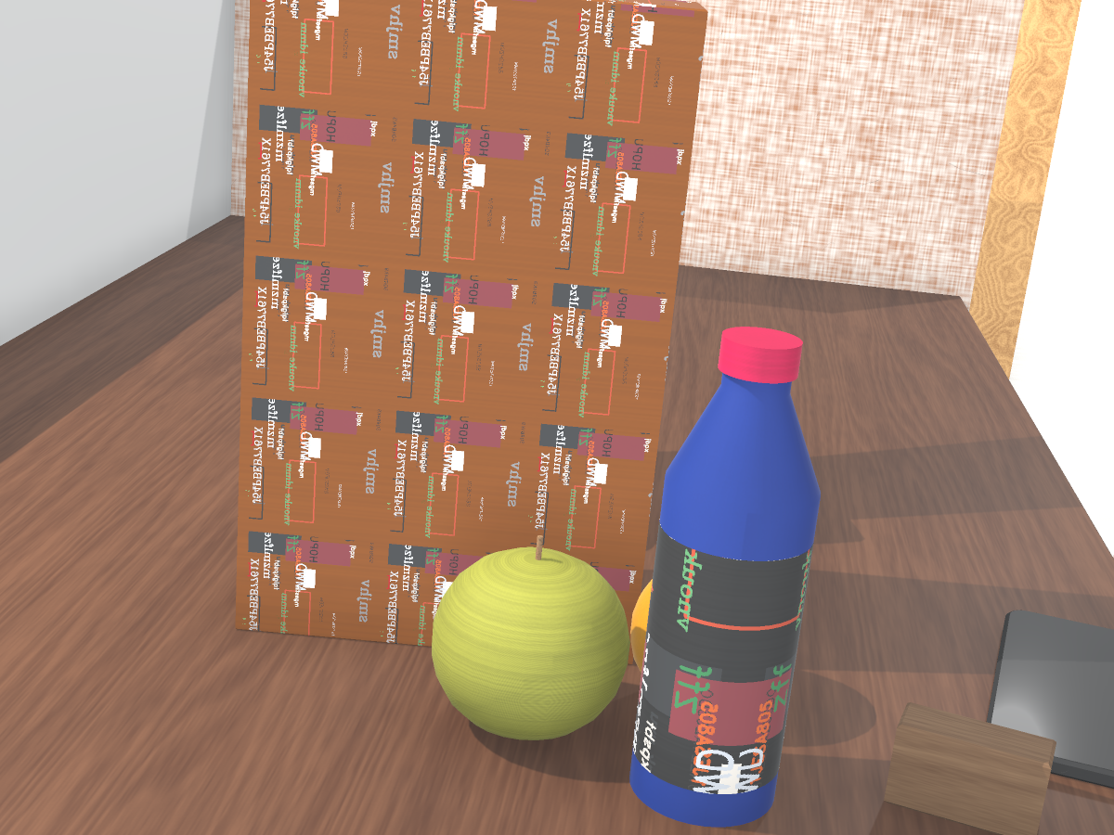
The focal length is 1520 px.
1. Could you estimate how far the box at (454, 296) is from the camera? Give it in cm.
~66.6 centimetres
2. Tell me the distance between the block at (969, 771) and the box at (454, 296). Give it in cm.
~29.1 centimetres
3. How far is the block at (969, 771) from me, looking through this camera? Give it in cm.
~60.7 centimetres
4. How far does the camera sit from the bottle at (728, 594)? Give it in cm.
~56.7 centimetres
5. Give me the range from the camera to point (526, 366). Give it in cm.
~67.5 centimetres
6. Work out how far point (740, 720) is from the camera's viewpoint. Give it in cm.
~58.4 centimetres
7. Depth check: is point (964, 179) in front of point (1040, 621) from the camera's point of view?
no
